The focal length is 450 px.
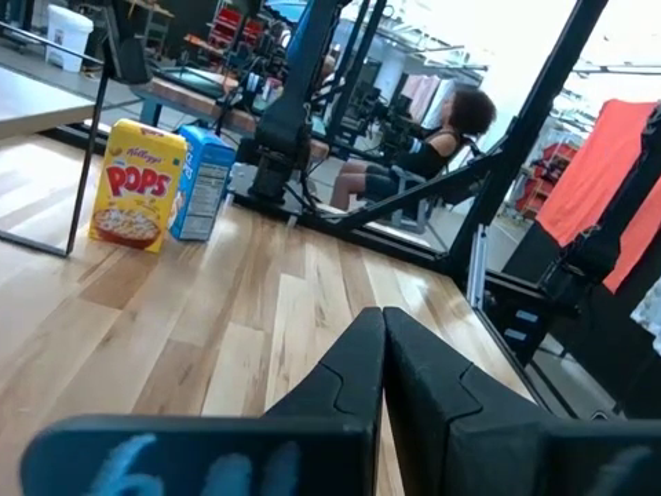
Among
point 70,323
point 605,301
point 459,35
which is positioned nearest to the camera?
point 70,323

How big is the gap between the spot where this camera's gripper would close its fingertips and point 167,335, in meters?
0.316

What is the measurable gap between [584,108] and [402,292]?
433.9 centimetres

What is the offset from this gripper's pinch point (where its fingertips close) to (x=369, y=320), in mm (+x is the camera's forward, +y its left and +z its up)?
(-12, 5, 4)

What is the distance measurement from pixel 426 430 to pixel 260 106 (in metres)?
1.888

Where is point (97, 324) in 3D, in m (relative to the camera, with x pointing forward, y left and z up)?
(0.361, 0.187, -0.061)

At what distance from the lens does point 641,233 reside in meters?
2.689

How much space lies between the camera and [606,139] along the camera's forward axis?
3.261 meters

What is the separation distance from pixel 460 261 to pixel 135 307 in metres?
0.573

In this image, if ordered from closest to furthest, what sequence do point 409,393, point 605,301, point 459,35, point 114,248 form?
point 409,393, point 114,248, point 605,301, point 459,35

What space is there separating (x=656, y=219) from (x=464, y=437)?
323.1 cm

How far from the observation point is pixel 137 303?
40.4 centimetres

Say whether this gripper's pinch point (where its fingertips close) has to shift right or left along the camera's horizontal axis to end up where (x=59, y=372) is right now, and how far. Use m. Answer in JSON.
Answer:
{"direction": "left", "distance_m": 0.197}

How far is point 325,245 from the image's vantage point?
718 millimetres

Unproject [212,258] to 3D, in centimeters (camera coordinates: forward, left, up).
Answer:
(53.5, 14.0, -1.2)

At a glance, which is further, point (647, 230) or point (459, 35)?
point (459, 35)

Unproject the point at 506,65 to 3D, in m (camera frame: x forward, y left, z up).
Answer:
(4.104, -1.642, 1.706)

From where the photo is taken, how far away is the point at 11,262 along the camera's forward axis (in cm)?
39.2

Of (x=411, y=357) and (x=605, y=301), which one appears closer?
(x=411, y=357)

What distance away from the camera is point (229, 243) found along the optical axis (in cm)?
59.5

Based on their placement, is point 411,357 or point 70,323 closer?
point 411,357

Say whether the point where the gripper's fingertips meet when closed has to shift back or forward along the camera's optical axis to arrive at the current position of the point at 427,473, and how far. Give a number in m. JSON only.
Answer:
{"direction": "back", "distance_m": 0.041}

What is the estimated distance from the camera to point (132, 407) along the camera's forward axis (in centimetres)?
30.1

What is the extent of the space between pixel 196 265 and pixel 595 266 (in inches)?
28.15

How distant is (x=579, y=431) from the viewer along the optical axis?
3.4cm

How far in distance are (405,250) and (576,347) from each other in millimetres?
2854

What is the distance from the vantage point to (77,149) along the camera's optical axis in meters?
0.700
